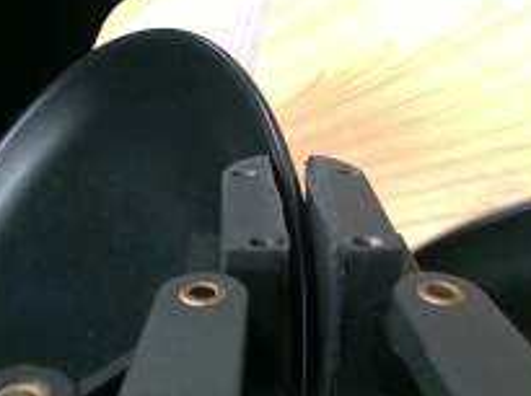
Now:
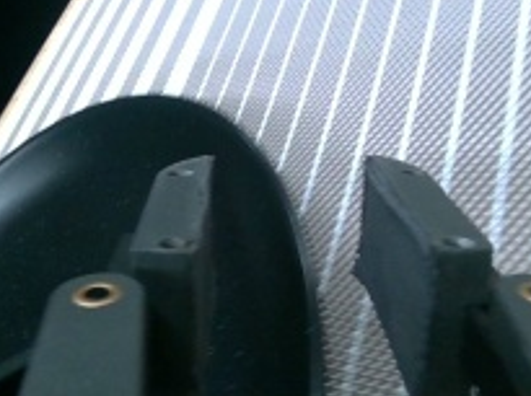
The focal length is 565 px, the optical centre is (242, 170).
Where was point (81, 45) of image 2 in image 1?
hidden
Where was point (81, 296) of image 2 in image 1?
on the gripper
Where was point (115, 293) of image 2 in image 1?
on the gripper
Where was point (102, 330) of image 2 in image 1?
on the gripper
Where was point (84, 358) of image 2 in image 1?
on the gripper
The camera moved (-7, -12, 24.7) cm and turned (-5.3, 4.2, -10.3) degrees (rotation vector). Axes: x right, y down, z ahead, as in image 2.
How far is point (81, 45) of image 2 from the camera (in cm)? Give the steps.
Match in image 1: hidden, so can't triangulate
Depth ~ 31.4 cm
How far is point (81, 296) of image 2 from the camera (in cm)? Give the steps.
Match in image 1: it moves with the camera, so can't triangulate
Depth ~ 6.8 cm
